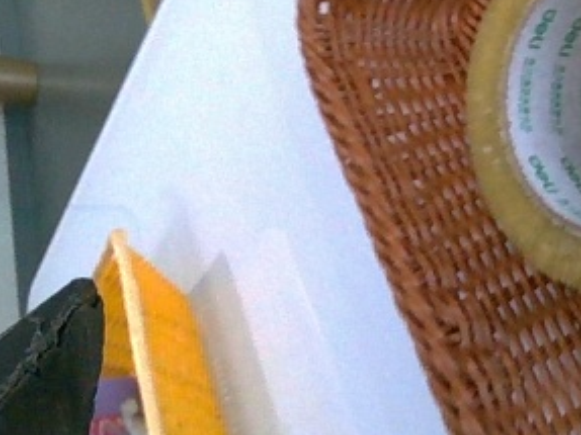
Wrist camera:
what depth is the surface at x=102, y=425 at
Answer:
60.7 centimeters
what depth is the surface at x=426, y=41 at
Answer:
33.7 centimeters
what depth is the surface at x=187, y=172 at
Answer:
62.4 centimeters
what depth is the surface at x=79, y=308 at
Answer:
9.5 centimeters
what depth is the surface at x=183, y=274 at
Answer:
62.4 centimeters
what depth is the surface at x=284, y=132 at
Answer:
49.6 centimeters
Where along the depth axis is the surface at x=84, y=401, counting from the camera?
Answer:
9.7 centimeters
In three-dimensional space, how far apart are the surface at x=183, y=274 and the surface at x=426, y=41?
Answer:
33.9 centimeters
